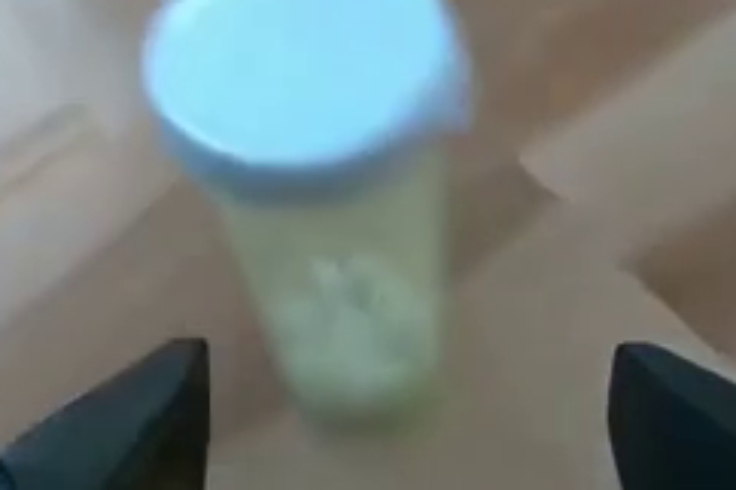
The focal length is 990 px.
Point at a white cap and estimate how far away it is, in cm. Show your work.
Pixel: (308, 74)
Edge pixels: (163, 123), (442, 1)
Size in pixels = sqrt((442 - 163)^2 + (123 - 1)^2) = 305 px
Actual size ≈ 2.6 cm
Depth = focal length * actual size / size in pixels = 990 * 2.6 / 305 = 8.4 cm
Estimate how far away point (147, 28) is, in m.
0.190
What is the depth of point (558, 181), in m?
0.159
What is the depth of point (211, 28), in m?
0.086
